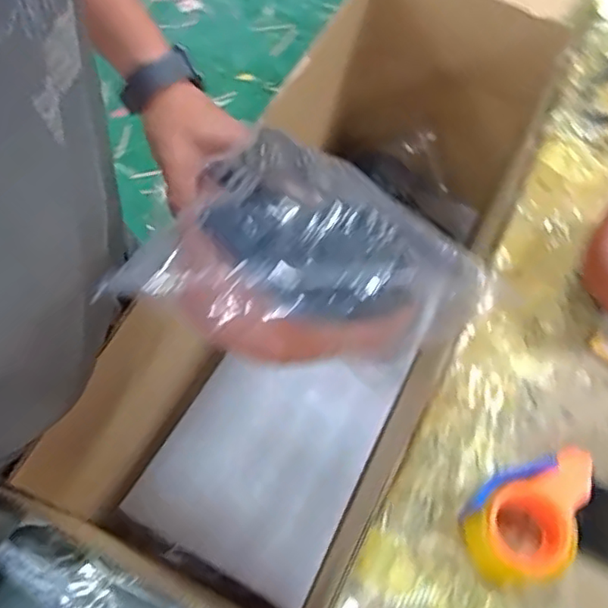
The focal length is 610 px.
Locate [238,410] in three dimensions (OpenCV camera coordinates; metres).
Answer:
(-0.097, 0.155, 0.885)

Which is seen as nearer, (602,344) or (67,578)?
(67,578)

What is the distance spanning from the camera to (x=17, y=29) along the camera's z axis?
25.9 cm

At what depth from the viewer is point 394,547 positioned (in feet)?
2.020

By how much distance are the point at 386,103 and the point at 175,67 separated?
0.632m

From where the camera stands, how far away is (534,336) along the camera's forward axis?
74.3 centimetres

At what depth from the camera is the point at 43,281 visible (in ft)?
1.149

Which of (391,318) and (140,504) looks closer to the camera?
(391,318)

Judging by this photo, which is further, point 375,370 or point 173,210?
point 375,370

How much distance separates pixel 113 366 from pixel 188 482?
270 mm

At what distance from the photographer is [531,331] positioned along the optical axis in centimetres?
74.6

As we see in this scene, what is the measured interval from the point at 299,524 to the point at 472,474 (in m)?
0.281

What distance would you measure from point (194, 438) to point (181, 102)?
1.654 feet

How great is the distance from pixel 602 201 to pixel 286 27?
1.505 meters

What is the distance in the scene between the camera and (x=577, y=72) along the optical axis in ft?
2.913

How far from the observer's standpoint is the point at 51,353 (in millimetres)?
390

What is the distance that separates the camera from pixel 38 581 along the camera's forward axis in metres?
0.649

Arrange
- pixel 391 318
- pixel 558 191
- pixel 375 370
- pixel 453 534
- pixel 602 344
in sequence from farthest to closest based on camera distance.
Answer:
pixel 375 370 → pixel 558 191 → pixel 602 344 → pixel 453 534 → pixel 391 318

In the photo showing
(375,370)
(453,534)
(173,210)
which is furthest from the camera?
(375,370)

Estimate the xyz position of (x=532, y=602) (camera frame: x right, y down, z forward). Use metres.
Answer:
(0.221, 0.289, 0.590)

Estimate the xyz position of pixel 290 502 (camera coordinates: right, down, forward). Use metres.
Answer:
(-0.019, 0.277, 0.844)

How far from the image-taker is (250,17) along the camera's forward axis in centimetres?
202.0

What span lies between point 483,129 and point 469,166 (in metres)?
0.066
